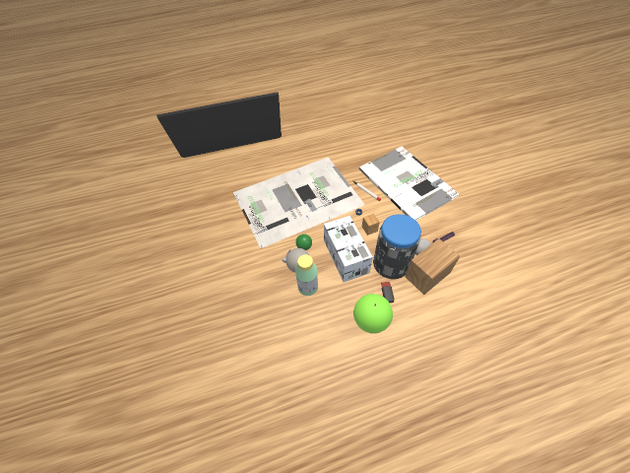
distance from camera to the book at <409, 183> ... 931 mm
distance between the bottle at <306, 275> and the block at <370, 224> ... 224 mm
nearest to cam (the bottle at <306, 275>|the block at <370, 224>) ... The bottle
